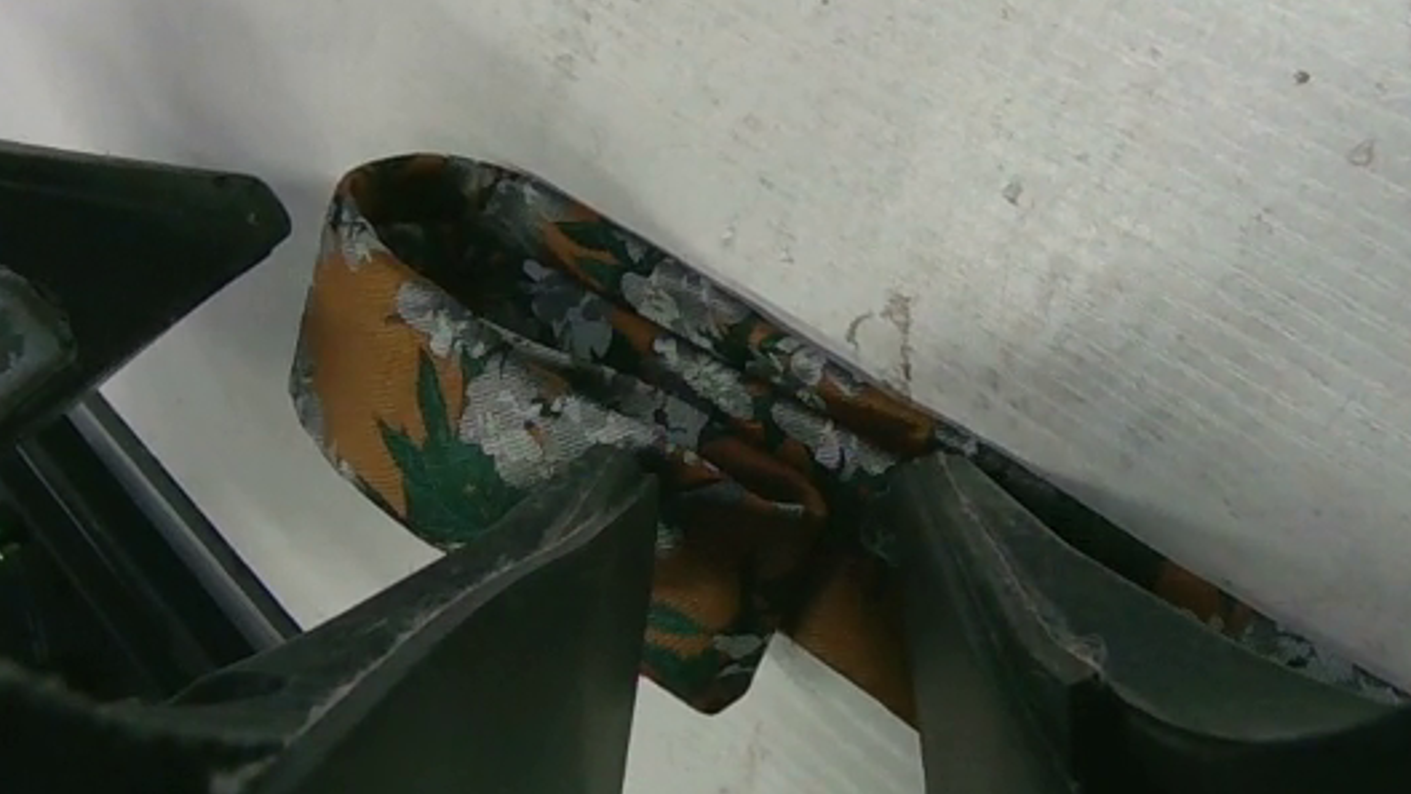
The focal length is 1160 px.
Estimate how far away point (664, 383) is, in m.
0.169
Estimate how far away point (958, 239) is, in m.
0.149
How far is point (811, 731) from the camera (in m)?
0.179
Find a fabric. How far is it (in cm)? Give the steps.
Pixel: (517, 340)
Edges: (697, 707), (888, 389)
Apparent span = sqrt((888 - 697)^2 + (707 - 389)^2) = 371 px
Real span ≈ 5.0 cm
Depth = focal length * real span / apparent span = 1160 * 5.0 / 371 = 15.6 cm
